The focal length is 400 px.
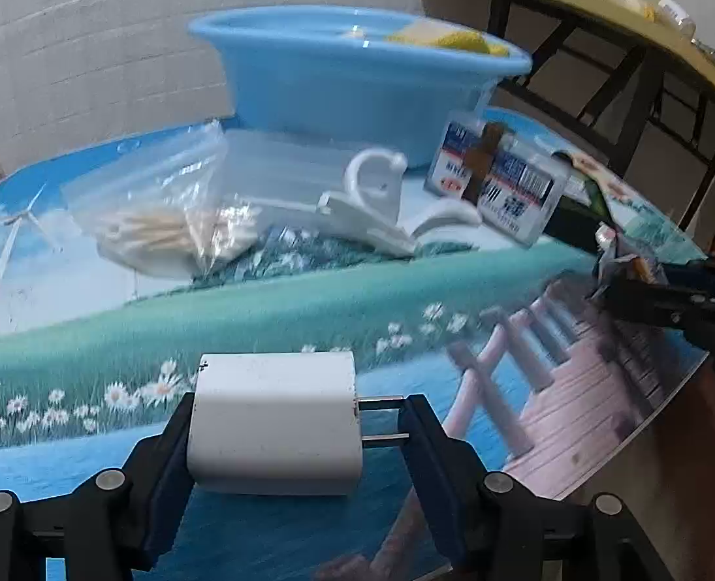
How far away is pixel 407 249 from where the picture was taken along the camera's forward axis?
7.54 inches

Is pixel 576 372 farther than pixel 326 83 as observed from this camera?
No

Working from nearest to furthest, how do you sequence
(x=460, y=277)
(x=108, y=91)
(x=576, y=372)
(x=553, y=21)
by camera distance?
(x=576, y=372), (x=460, y=277), (x=108, y=91), (x=553, y=21)

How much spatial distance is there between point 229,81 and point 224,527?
26.9 centimetres

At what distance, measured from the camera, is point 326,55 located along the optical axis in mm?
180

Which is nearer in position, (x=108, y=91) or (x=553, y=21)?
(x=108, y=91)

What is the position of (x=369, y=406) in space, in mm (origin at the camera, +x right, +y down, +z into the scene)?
(4, 36, 122)

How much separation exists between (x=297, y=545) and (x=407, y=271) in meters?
0.133

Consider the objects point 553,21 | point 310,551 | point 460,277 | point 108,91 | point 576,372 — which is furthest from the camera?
point 553,21

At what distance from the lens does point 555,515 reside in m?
0.071

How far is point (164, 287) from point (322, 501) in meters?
0.118

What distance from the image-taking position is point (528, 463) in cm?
12.9

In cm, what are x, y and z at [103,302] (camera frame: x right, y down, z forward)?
(-11.6, 0.5, 15.8)

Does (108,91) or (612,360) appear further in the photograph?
(108,91)

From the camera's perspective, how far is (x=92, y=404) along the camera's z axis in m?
0.122

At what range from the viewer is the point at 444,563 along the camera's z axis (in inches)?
3.99

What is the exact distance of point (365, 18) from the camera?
345 millimetres

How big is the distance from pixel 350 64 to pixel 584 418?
199 millimetres

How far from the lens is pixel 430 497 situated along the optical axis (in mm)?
87

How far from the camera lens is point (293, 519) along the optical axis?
4.22 inches

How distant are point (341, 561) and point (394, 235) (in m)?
0.139

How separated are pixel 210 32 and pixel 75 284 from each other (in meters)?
0.159

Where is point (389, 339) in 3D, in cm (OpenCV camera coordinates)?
(1.3, 2.0, 16.4)
